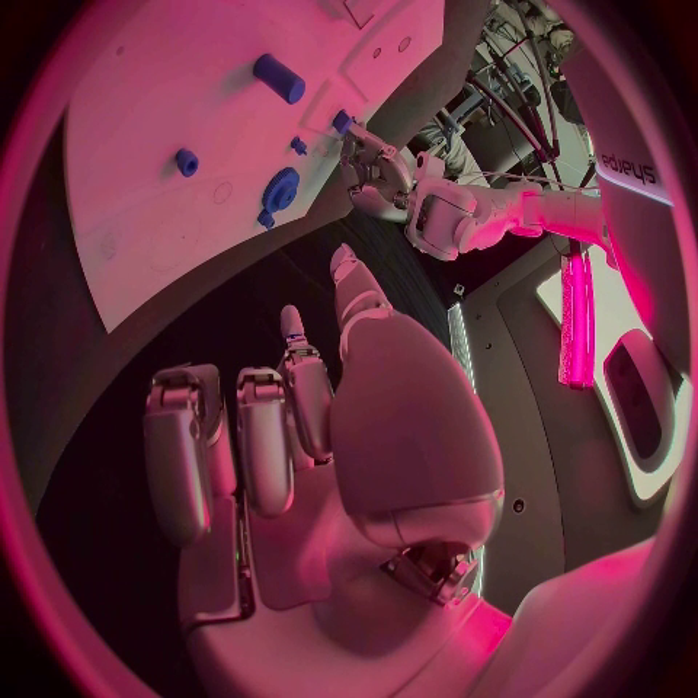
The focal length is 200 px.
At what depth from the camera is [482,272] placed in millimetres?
2299

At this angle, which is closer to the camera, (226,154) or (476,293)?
(226,154)

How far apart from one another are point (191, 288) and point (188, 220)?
0.376 ft

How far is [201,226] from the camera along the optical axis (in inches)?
6.27

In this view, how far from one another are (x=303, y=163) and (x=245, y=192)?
3.99 inches

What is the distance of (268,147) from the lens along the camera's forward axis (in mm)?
156

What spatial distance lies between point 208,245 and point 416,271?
2.500 meters

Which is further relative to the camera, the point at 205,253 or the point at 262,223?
the point at 262,223

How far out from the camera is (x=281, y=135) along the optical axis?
15.7cm

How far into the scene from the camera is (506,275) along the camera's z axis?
2002 mm

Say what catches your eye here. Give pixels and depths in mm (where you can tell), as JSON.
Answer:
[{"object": "board", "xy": [160, 87]}, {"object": "disc", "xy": [279, 191], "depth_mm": 221}]

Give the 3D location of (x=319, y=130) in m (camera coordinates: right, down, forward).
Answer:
(-0.031, -0.218, 0.184)

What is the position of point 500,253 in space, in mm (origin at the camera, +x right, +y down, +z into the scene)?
(2226, -1082, 2127)

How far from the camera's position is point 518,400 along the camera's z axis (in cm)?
106.2

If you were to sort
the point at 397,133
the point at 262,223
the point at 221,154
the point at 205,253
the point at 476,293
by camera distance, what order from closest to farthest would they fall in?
1. the point at 221,154
2. the point at 205,253
3. the point at 262,223
4. the point at 397,133
5. the point at 476,293

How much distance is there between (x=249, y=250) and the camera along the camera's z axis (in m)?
0.312

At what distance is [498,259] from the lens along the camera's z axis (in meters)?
2.166

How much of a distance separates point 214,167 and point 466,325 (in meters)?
2.534
